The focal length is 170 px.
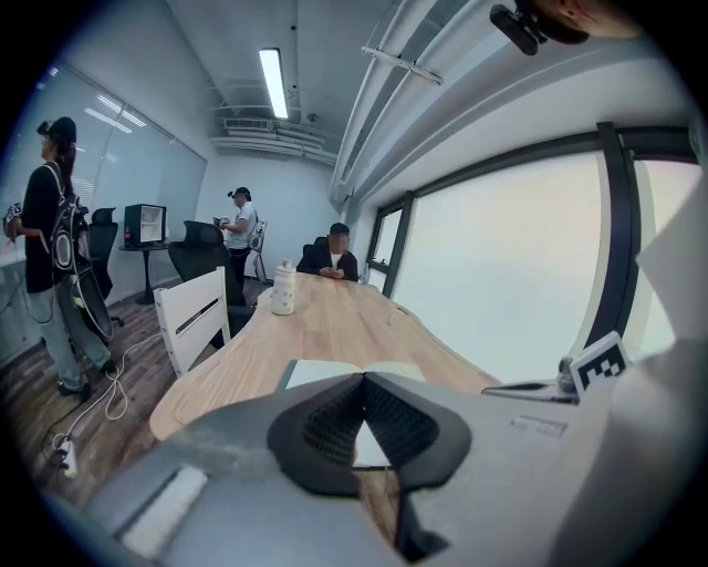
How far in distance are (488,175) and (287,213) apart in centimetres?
334.7

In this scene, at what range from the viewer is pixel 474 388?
350 mm

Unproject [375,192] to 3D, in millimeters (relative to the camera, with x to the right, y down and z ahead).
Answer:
(205, -1182, 1886)

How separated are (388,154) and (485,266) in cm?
134.3

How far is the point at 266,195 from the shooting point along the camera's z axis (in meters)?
2.895

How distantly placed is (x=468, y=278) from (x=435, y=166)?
33.73 inches

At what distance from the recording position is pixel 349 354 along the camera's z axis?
1.376 ft

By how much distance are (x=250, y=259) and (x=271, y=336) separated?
3434 millimetres

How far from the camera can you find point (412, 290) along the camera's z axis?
1.507 metres

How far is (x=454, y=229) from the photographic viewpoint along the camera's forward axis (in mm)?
1079

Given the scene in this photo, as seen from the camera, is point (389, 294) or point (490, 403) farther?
point (389, 294)

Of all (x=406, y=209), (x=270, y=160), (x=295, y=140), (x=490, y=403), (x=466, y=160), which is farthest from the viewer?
(x=270, y=160)

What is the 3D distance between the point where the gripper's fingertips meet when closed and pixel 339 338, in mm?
400

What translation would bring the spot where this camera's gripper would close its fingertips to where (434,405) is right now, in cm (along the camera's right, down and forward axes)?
(2.5, -0.1, -4.9)

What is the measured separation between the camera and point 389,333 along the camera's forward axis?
1.967 feet

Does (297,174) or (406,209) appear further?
(297,174)

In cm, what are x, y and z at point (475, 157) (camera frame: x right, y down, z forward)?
(72.9, -81.9, 76.2)

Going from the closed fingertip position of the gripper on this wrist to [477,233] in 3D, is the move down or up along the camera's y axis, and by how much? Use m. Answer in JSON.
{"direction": "up", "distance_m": 0.394}

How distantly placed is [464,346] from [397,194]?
5.574 feet

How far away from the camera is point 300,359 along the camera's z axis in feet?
1.167

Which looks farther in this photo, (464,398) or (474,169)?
(474,169)

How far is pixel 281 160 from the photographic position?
279.5 centimetres

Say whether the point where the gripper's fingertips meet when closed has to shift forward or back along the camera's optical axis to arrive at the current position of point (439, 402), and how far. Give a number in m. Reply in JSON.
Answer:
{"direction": "back", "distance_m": 0.047}

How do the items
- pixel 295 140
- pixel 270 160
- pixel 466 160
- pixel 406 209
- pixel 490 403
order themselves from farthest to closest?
pixel 270 160
pixel 295 140
pixel 406 209
pixel 466 160
pixel 490 403

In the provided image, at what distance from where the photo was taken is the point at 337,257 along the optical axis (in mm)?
1585

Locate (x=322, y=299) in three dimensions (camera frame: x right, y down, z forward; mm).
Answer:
(-184, 59, 826)

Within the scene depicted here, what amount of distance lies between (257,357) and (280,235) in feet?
11.094
